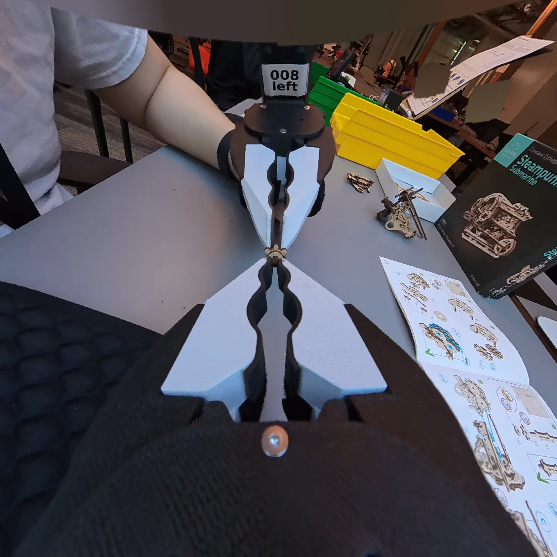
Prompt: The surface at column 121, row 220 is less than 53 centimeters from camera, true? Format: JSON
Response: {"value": true}

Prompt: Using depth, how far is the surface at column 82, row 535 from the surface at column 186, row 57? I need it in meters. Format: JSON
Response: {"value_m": 4.82}

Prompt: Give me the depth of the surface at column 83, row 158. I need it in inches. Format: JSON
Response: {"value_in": 18}

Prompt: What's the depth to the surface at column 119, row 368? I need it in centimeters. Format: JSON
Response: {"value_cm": 13}

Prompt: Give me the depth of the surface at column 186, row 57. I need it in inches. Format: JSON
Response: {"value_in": 133}

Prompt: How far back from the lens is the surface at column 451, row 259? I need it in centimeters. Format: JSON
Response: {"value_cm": 40}

